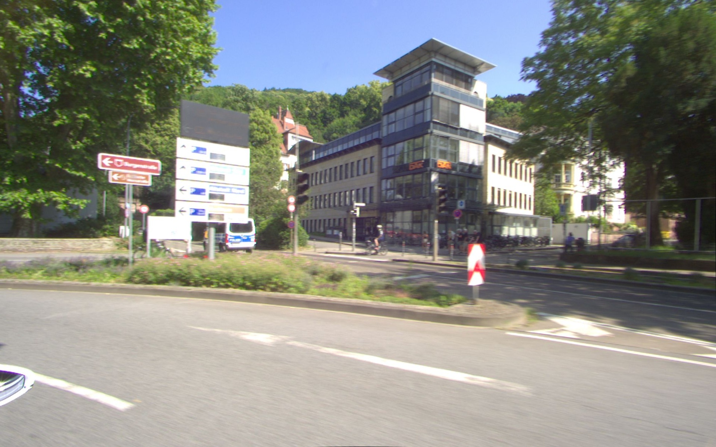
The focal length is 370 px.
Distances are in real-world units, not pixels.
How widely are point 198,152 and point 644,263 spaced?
20.2m

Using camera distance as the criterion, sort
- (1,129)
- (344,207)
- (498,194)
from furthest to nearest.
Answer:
(344,207)
(498,194)
(1,129)

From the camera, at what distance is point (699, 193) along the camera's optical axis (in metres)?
18.2

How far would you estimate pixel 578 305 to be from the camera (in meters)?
8.08

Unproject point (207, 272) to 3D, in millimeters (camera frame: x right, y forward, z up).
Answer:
(-3688, 8934, -991)

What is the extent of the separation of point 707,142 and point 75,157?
113ft

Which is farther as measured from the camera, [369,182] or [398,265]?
[369,182]

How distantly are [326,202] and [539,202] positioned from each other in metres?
28.6

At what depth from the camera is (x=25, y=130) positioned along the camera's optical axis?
2252 cm

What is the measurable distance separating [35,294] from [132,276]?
1.92m

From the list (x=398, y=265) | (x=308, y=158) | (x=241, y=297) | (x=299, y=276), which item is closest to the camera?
(x=241, y=297)

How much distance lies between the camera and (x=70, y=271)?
34.7ft

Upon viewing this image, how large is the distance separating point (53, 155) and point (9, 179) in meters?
2.96

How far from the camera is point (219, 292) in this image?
8249 mm

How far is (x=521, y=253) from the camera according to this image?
28.3m

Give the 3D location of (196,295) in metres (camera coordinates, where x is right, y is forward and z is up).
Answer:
(-3.70, 8.36, -1.43)

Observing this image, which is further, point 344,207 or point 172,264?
point 344,207

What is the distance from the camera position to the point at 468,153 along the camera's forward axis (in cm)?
3573

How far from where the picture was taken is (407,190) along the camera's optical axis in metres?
43.5

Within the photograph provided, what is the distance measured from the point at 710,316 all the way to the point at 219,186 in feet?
40.4

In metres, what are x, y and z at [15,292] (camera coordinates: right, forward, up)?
(-8.06, 8.60, -1.40)

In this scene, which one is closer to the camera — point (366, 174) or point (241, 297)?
point (241, 297)

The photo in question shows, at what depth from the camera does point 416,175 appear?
3515cm
